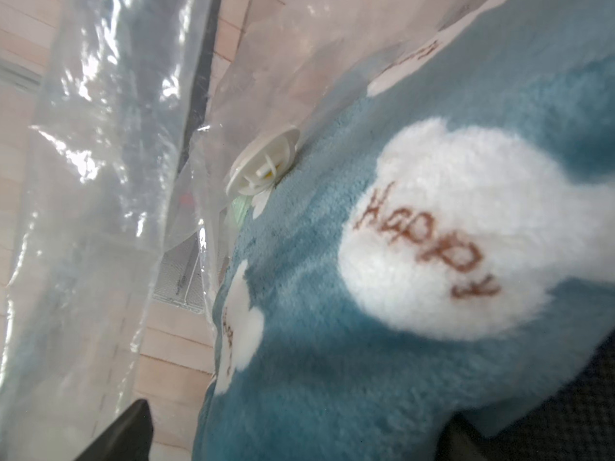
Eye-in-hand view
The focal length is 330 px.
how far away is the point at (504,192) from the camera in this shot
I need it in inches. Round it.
3 in
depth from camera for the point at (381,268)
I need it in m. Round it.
0.09 m
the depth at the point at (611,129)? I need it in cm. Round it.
6 cm
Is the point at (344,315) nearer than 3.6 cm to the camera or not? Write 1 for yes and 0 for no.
0
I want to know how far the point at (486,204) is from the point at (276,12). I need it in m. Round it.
0.50 m
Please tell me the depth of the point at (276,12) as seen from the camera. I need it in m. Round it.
0.47 m
